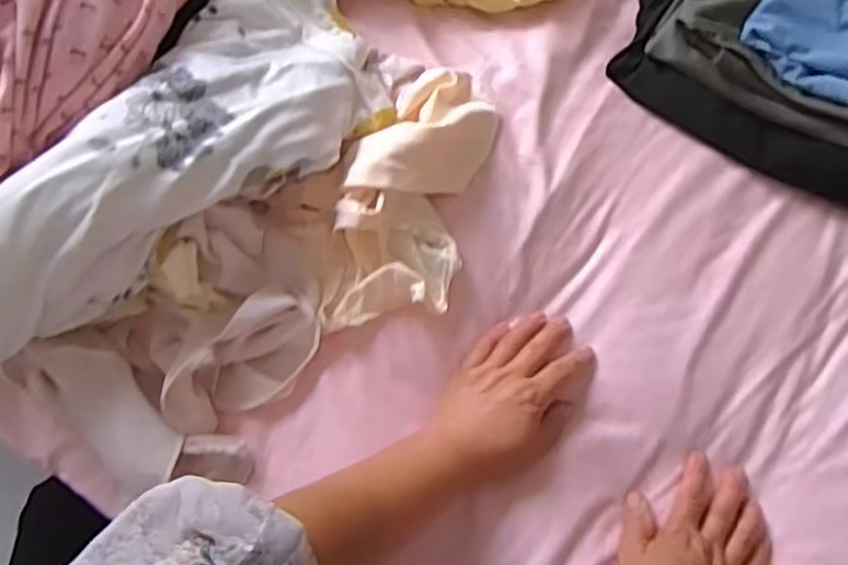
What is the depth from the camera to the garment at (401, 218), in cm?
61.3
